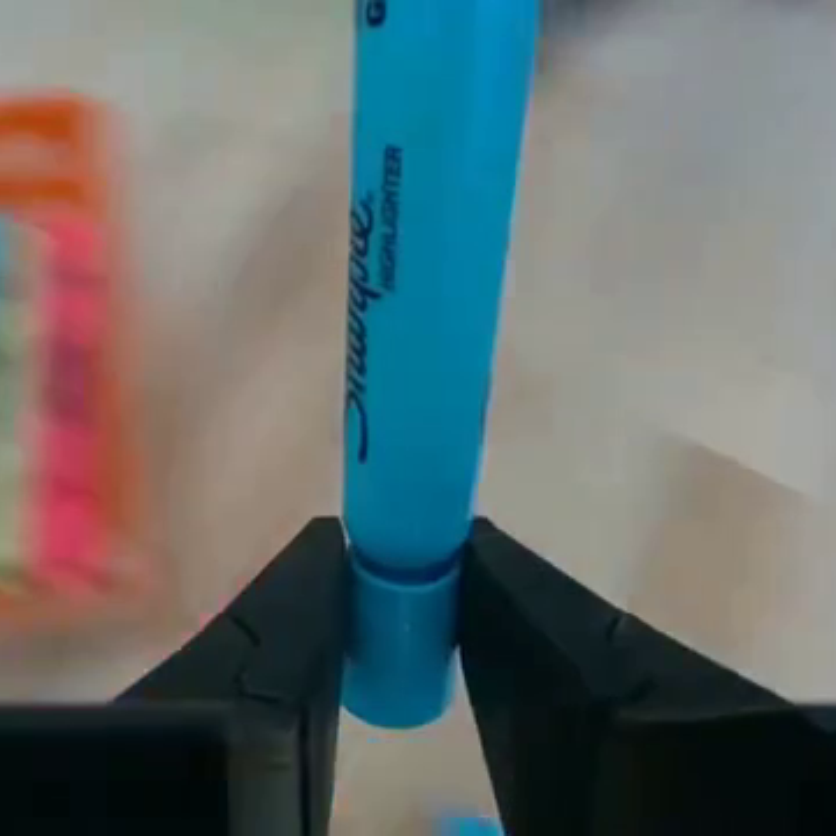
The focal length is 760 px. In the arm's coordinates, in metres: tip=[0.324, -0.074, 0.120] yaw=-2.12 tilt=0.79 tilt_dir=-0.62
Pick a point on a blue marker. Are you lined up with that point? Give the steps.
Blue marker: pixel (416, 326)
Spot straight below the gripper: (404, 556)
Offset right in the image ≈ -0.004 m
Offset up in the image ≈ 0.014 m
Image right, in the arm's axes = (cos(yaw), sin(yaw)) = (cos(-2.12), sin(-2.12)) = (-0.522, -0.853)
Image up, in the arm's axes = (-sin(yaw), cos(yaw)) = (0.853, -0.522)
Move = offset right × image right + offset up × image up = -0.004 × (-0.522, -0.853) + 0.014 × (0.853, -0.522) = (0.014, -0.004) m
New position = tip + move = (0.324, -0.074) + (0.014, -0.004) = (0.338, -0.078) m
Distance to move = √(0.014² + (-0.004)²) = 0.015 m
Lined up (within 0.02 m)? 0.015 < 0.02, so yes
